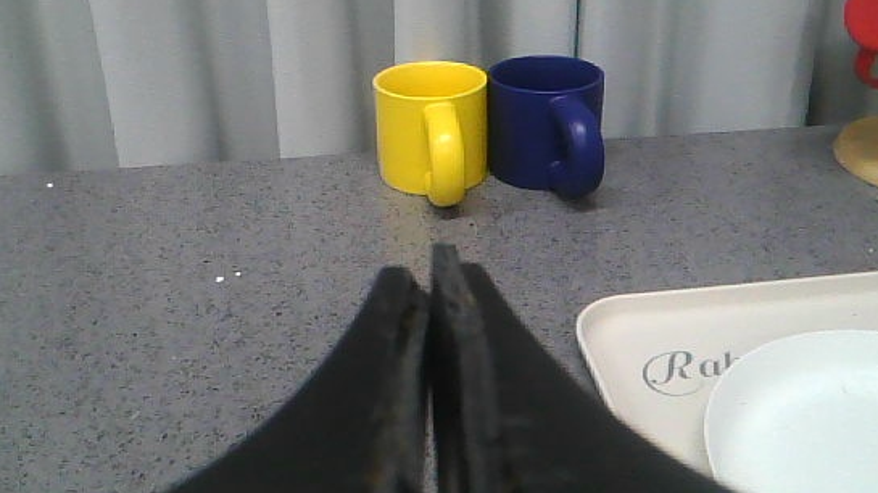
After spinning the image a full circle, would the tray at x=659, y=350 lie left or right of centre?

right

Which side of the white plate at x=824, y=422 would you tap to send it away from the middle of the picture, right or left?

left

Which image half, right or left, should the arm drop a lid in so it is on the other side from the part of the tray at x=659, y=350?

left

